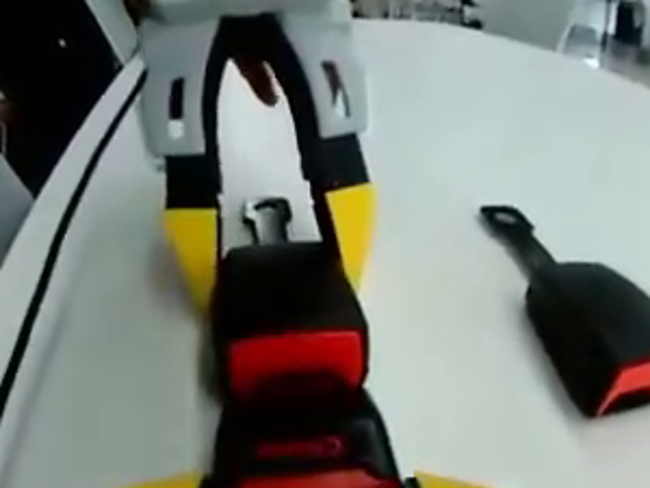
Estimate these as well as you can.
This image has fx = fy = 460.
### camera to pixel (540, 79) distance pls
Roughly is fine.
Looks like 69 centimetres.

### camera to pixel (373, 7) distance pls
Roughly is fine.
Looks like 485 centimetres.

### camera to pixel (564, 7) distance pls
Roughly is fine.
Looks like 119 centimetres.

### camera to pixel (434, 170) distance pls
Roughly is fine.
Looks like 33 centimetres.

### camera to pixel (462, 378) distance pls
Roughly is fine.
Looks like 16 centimetres.

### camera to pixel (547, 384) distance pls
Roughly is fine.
Looks like 16 centimetres.

